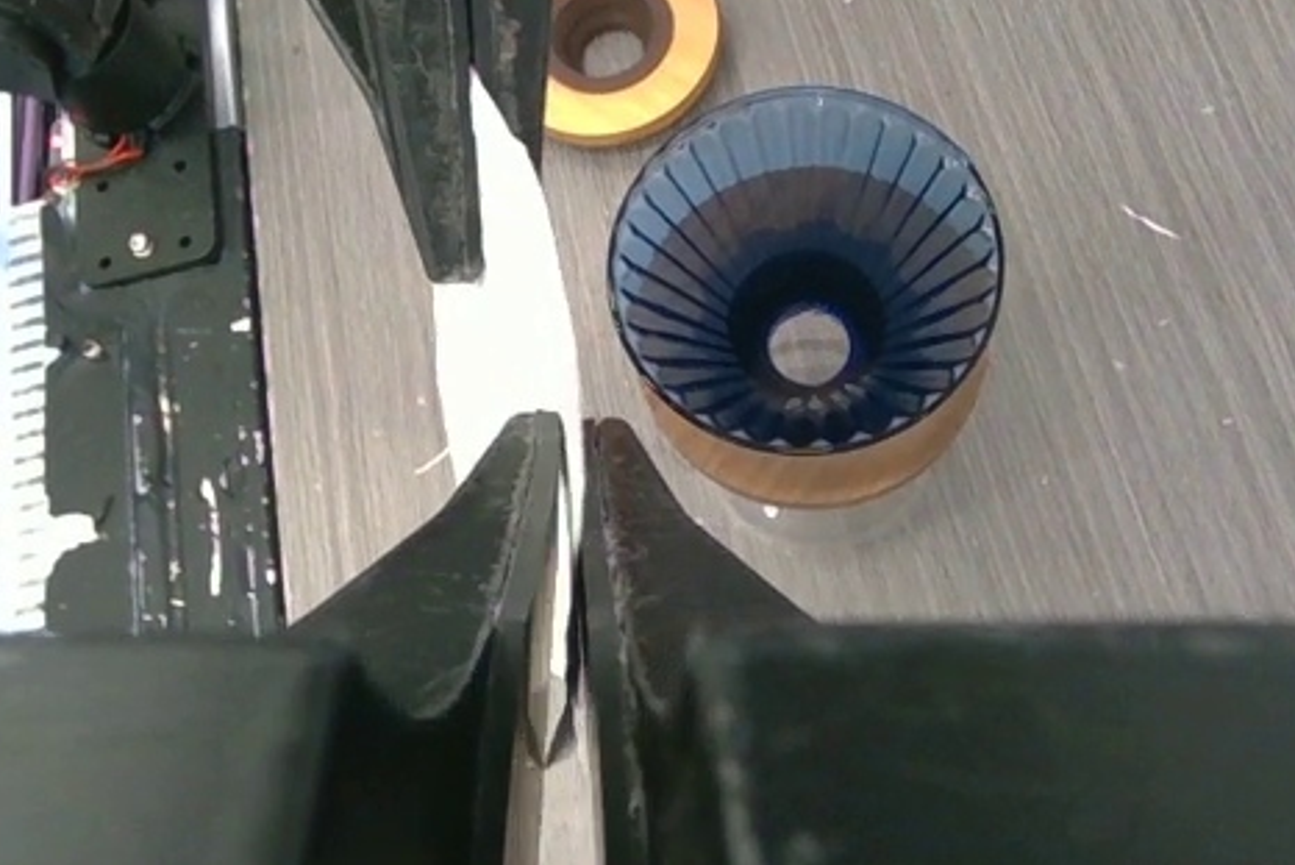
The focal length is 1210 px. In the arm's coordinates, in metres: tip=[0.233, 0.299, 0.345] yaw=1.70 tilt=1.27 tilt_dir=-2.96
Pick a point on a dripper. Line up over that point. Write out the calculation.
Dripper: at (807, 282)
Where the gripper would land: (718, 673)
Gap right in the picture ≈ 0.038 m
Gap up in the picture ≈ 0.098 m
Picture right, in the arm's axes = (cos(yaw), sin(yaw)) = (cos(1.70), sin(1.70)) = (-0.129, 0.992)
Picture up, in the arm's axes = (-sin(yaw), cos(yaw)) = (-0.992, -0.129)
Move = gap right × picture right + gap up × picture up = 0.038 × (-0.129, 0.992) + 0.098 × (-0.992, -0.129) = (-0.102, 0.025) m
New position = tip + move = (0.233, 0.299) + (-0.102, 0.025) = (0.131, 0.324) m
Distance to move = √((-0.102)² + 0.025²) = 0.105 m
Lined up already (within 0.02 m)? 0.105 ≥ 0.02, so no
